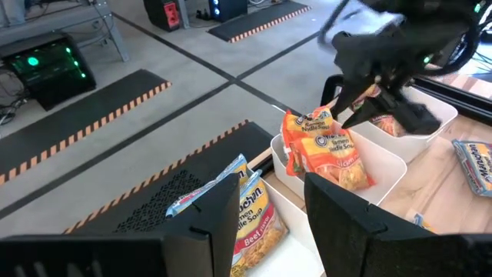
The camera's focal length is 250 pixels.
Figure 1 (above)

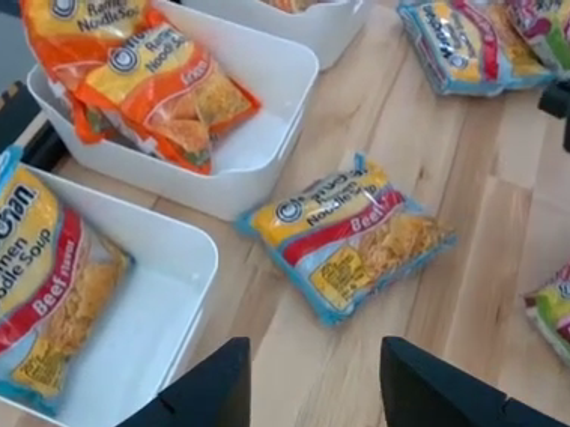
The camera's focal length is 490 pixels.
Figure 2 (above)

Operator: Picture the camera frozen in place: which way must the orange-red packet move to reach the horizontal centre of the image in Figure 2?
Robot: right
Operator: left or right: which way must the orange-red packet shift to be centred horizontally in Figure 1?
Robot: left
